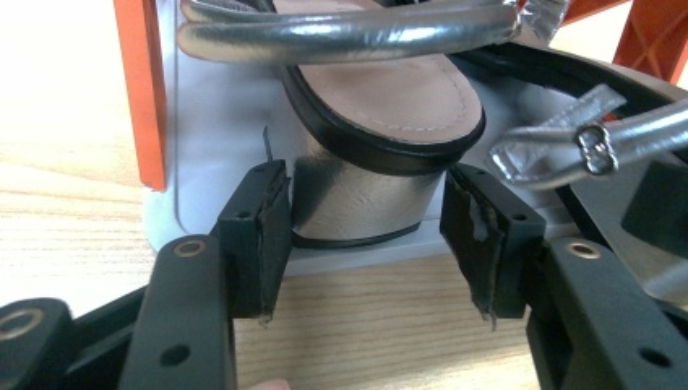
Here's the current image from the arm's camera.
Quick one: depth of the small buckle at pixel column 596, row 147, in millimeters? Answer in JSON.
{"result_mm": 100}
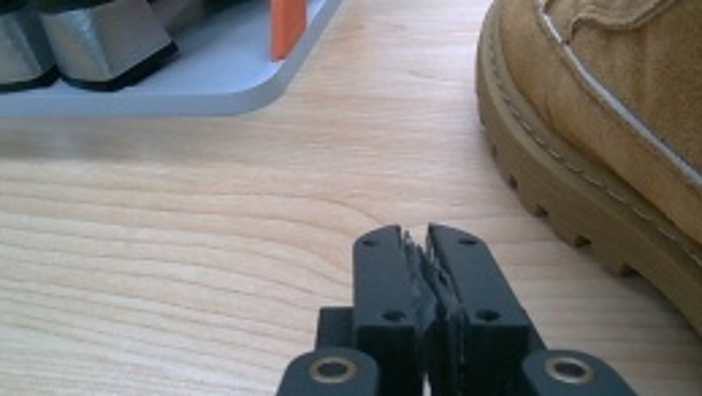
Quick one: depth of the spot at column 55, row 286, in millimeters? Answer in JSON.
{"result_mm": 224}
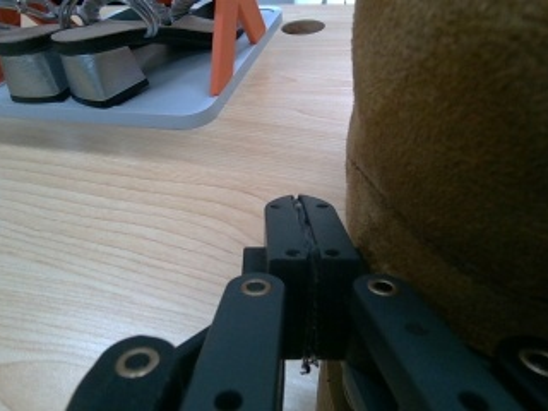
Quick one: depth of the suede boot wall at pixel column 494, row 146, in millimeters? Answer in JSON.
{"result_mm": 65}
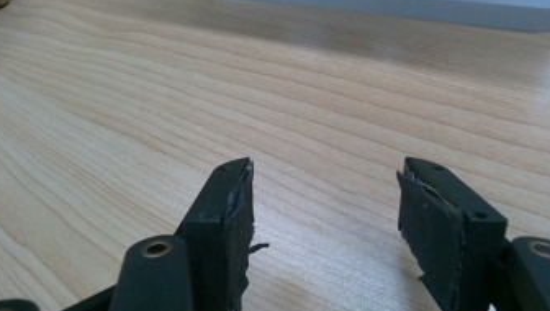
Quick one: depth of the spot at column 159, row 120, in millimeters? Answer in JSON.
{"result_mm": 190}
